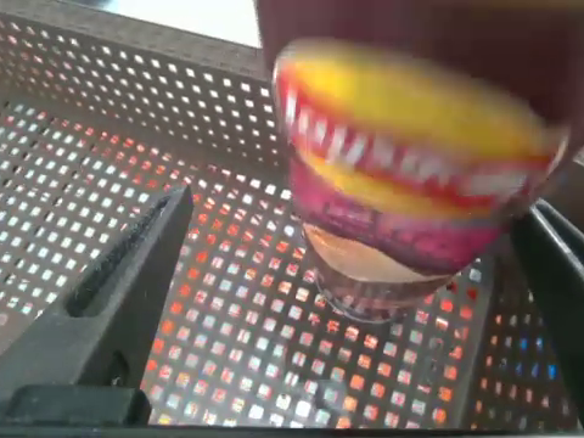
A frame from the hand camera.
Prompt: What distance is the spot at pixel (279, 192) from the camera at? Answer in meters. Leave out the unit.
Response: 0.254

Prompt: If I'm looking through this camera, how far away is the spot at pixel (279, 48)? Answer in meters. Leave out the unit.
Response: 0.073

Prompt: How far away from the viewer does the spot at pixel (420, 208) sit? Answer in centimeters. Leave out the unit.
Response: 8.5

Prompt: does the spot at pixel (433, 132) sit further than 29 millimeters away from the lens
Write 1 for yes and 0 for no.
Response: 1

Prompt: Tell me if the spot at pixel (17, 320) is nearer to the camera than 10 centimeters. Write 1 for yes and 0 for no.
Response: 0

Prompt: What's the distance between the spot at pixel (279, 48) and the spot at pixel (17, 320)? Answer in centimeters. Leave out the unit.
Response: 25.3

